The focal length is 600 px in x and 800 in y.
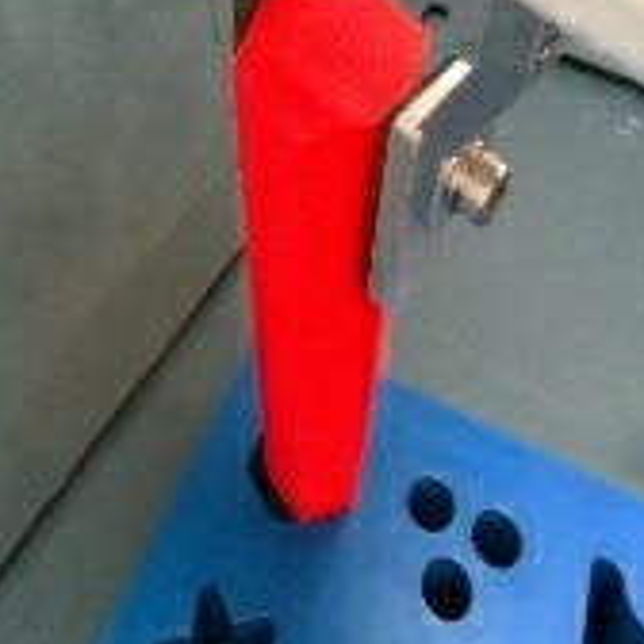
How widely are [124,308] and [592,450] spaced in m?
0.25

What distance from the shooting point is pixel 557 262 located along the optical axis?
0.38 metres

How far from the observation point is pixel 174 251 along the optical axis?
34.1 cm

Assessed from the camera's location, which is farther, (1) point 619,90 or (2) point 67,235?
(1) point 619,90

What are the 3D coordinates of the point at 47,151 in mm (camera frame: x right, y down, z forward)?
(-140, -65, 297)

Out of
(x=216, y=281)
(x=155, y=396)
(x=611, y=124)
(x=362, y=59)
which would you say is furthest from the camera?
(x=611, y=124)

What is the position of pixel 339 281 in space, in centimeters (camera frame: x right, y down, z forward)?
(0.4, -0.7, 14.5)

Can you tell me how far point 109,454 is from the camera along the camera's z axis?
30.7cm

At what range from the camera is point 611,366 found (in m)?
0.34

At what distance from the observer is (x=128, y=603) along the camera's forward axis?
21.9 cm

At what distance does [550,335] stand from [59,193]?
277mm

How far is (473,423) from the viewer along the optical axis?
10.32 inches

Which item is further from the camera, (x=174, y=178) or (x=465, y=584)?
(x=174, y=178)

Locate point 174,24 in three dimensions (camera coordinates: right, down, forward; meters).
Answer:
(-0.088, -0.133, 0.353)

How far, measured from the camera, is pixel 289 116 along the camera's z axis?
11.8 cm

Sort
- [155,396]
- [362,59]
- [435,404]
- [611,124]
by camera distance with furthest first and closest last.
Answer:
1. [611,124]
2. [155,396]
3. [435,404]
4. [362,59]

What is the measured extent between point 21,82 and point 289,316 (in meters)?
0.22

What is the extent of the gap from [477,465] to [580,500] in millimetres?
41

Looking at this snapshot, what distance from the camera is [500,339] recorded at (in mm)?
351

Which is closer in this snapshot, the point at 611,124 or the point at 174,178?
the point at 174,178

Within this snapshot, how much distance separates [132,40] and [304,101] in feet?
0.84

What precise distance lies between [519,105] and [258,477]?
32.3 cm

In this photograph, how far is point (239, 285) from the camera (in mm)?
367
